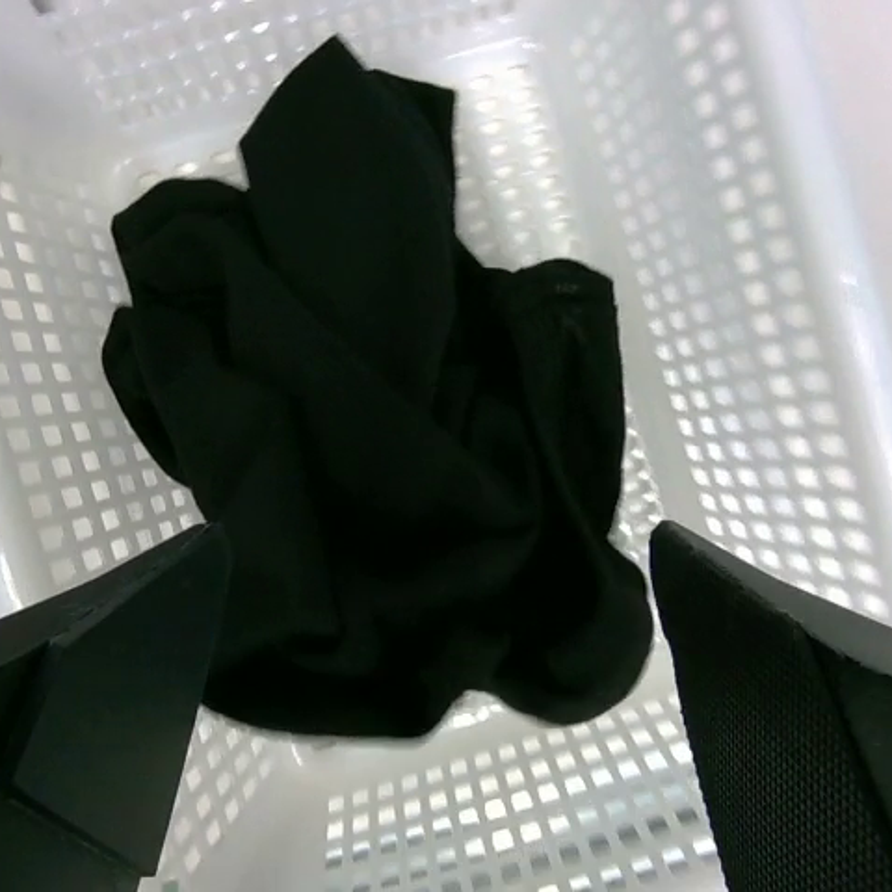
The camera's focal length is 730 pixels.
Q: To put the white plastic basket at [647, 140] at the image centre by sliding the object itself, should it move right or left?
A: left
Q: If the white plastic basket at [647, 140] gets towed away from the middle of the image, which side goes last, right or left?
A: left
